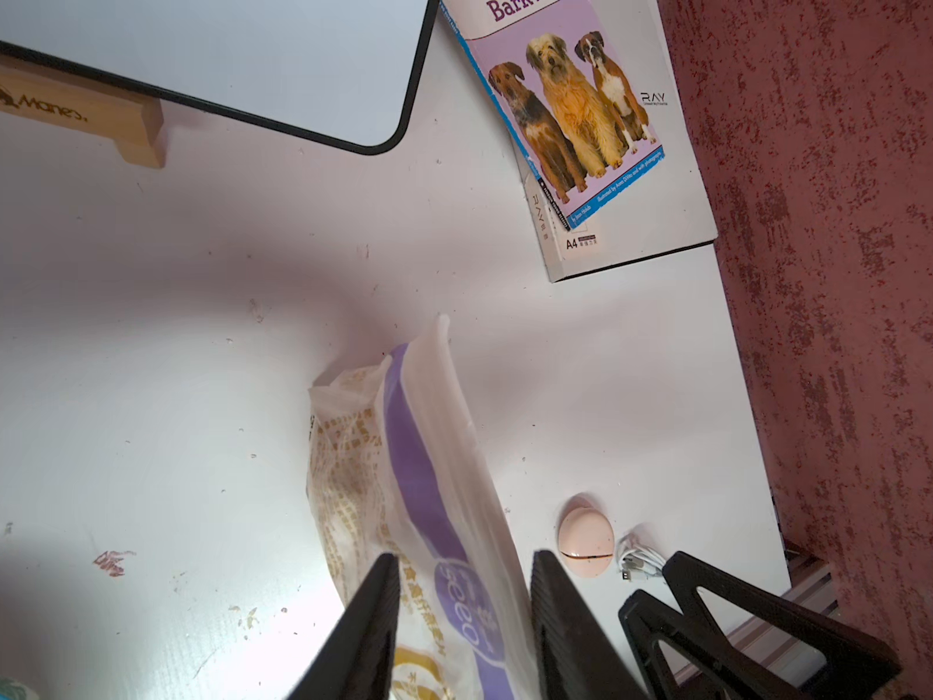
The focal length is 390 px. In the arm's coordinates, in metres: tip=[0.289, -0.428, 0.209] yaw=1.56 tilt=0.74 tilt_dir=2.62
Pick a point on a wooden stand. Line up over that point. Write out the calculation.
Wooden stand: pixel (110, 118)
Spot straight below the gripper: (465, 570)
Error right in the image ≈ -0.132 m
Error up in the image ≈ 0.174 m
Image right, in the arm's axes = (cos(yaw), sin(yaw)) = (cos(1.56), sin(1.56)) = (0.011, 1.000)
Image up, in the arm's axes = (-sin(yaw), cos(yaw)) = (-1.000, 0.011)
Move = error right * image right + error up * image up = -0.132 * (0.011, 1.000) + 0.174 * (-1.000, 0.011) = (-0.175, -0.130) m
Goal = tip + move = (0.289, -0.428) + (-0.175, -0.130) = (0.114, -0.558) m
Distance to move = sqrt((-0.175)^2 + (-0.130)^2) = 0.218 m
Lined up before the move (within 0.02 m)? 0.218 >= 0.02, so no
